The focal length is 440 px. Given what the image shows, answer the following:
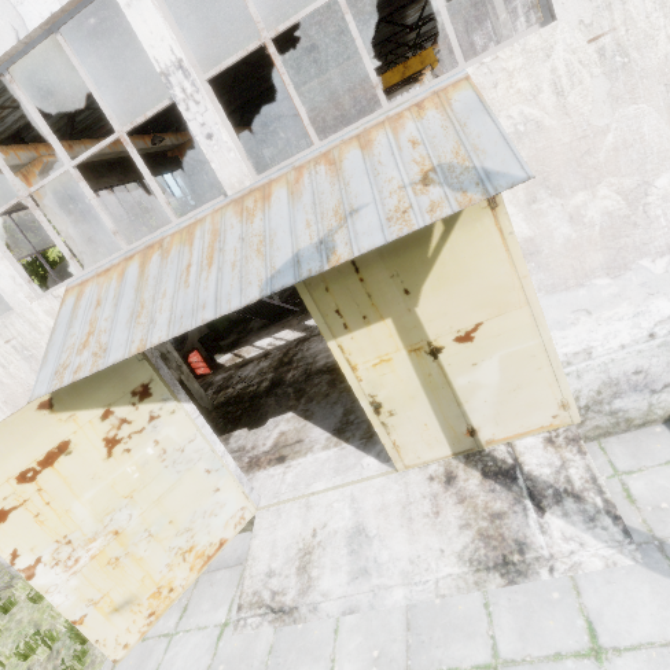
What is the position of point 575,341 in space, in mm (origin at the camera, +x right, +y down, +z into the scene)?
(3219, 69, 5835)

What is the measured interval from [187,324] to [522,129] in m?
4.27

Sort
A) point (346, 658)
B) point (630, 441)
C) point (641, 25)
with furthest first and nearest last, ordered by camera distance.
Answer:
point (630, 441) > point (346, 658) > point (641, 25)

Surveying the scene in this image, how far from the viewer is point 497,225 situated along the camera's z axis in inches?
208

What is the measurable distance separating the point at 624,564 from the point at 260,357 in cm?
1207

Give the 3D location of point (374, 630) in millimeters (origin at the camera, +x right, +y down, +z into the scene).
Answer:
(496, 3713, 5699)

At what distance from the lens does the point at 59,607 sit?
20.3 ft

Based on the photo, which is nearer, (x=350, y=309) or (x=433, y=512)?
(x=350, y=309)

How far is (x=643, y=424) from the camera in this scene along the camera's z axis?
247 inches

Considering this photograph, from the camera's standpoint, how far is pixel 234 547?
8293 millimetres

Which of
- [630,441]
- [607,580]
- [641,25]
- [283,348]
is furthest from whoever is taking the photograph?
[283,348]

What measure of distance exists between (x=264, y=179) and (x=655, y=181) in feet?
14.9

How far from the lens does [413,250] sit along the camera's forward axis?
18.3 ft

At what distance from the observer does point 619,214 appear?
505 centimetres

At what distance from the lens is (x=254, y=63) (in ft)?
56.8

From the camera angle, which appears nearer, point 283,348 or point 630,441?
point 630,441

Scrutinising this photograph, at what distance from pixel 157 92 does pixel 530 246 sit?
11229mm

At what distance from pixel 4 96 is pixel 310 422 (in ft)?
35.7

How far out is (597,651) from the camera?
444cm

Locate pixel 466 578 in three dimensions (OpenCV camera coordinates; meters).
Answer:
(1.66, 3.06, 5.66)

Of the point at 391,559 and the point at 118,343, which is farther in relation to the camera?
the point at 391,559

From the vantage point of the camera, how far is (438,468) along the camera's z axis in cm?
698

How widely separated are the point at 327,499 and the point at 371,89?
21640 mm
